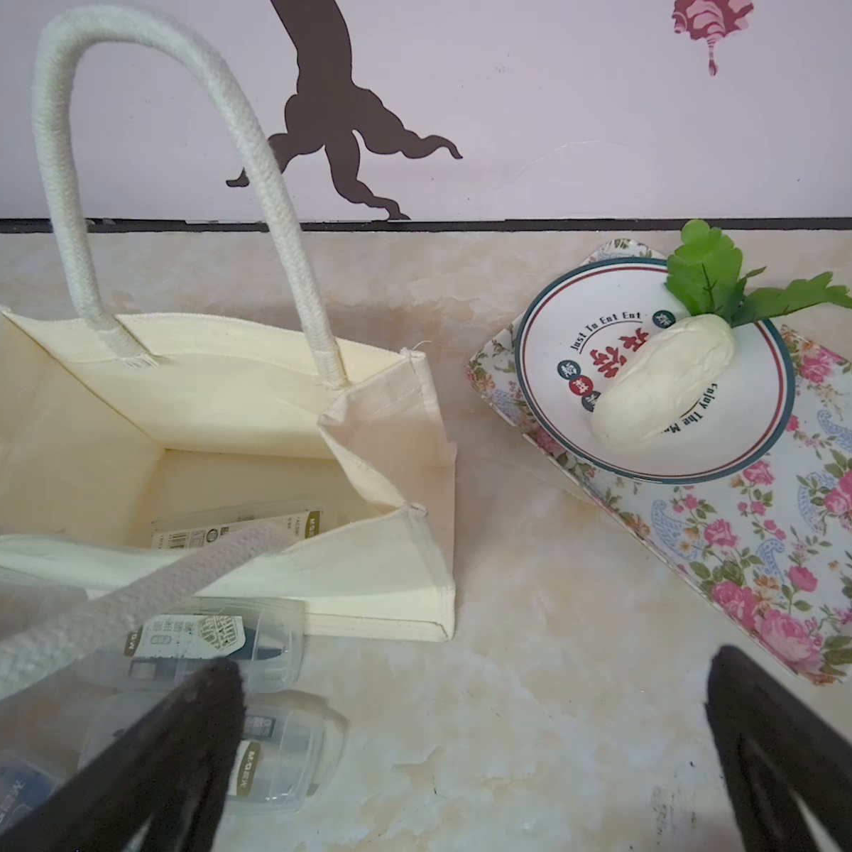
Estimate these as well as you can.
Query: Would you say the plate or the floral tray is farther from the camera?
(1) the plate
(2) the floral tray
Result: 1
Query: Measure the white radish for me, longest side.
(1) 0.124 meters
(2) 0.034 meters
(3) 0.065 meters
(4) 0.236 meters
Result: 1
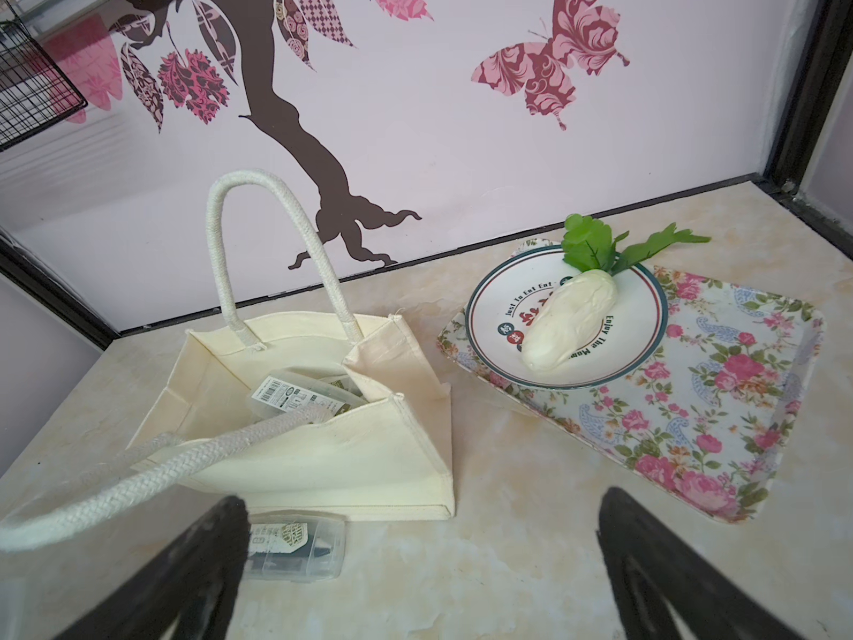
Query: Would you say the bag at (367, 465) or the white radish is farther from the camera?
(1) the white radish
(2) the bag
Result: 1
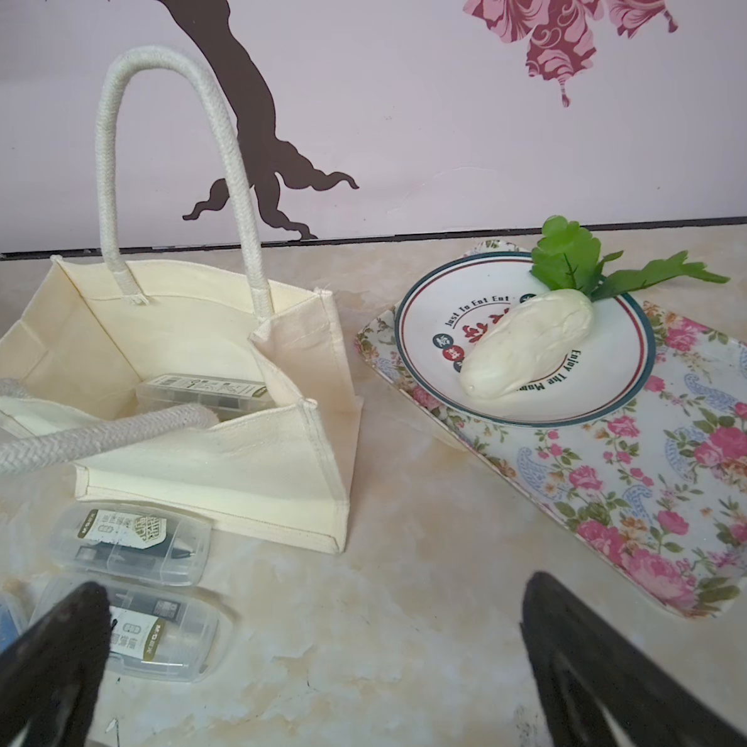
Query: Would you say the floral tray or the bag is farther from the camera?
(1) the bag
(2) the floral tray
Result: 1
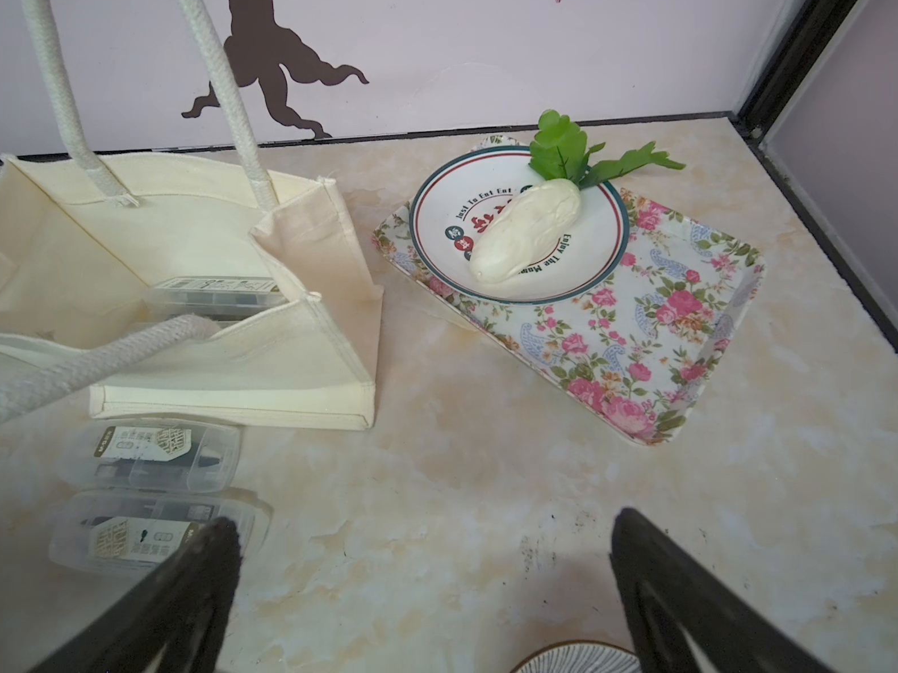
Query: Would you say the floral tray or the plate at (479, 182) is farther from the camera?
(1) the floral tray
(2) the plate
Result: 2
